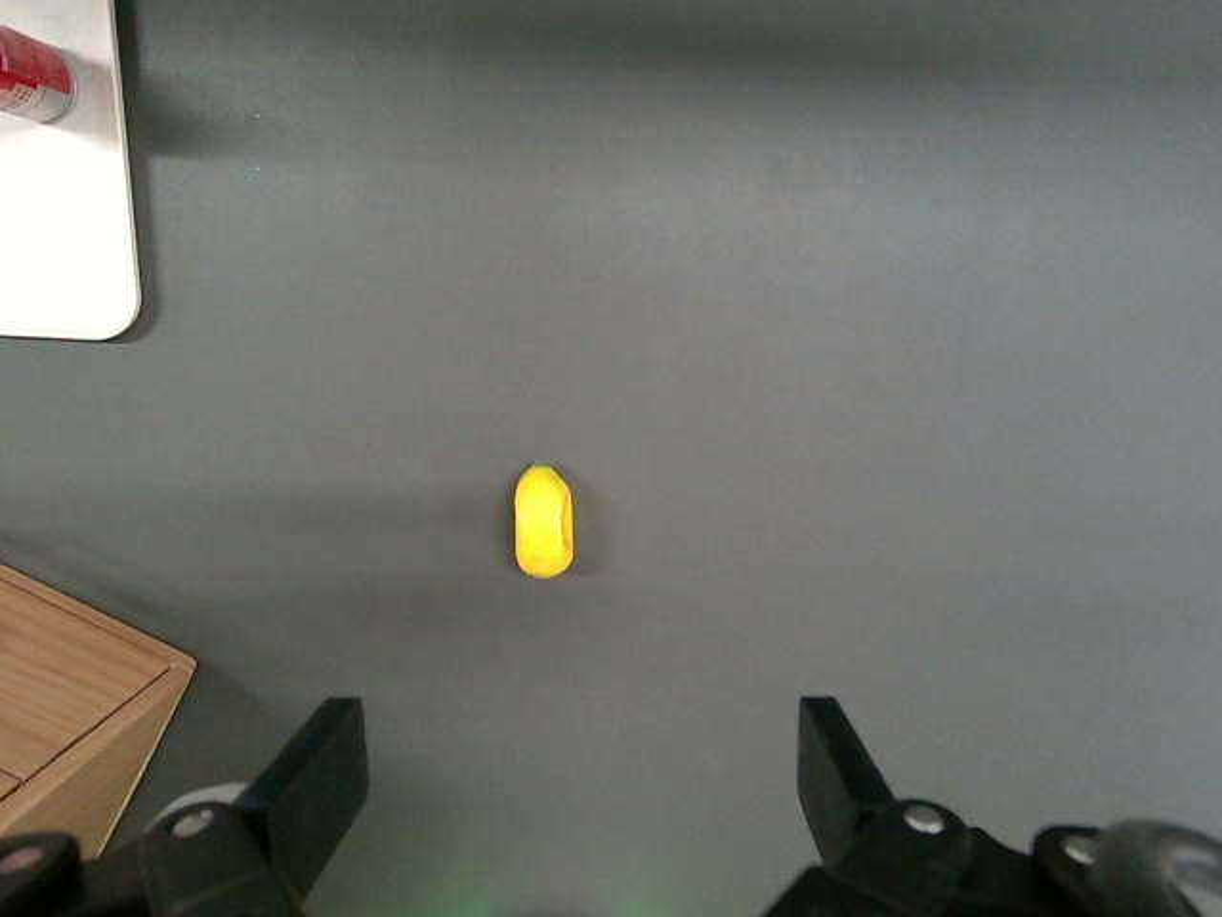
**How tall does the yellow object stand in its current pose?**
I'd say 2.1 in.

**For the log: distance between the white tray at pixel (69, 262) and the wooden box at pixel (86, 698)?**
Estimated: 12.5 in.

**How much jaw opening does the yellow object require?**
That'd be about 1.6 in.

